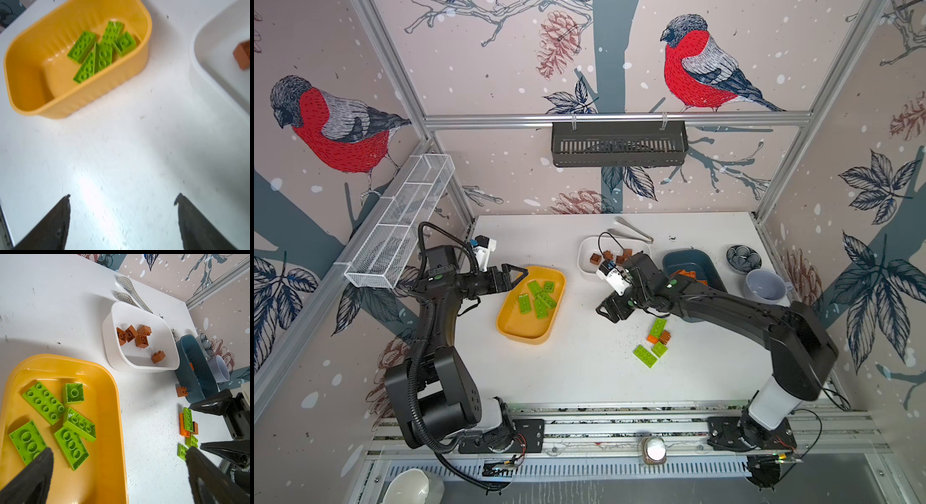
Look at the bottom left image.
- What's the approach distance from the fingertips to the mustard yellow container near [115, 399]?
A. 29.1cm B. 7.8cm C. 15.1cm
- C.
